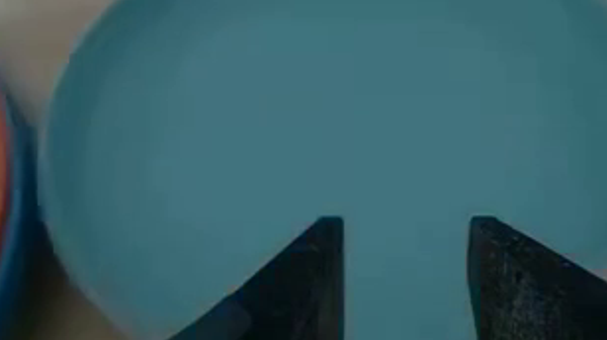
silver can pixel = Silver can not found.
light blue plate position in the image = x=354, y=115
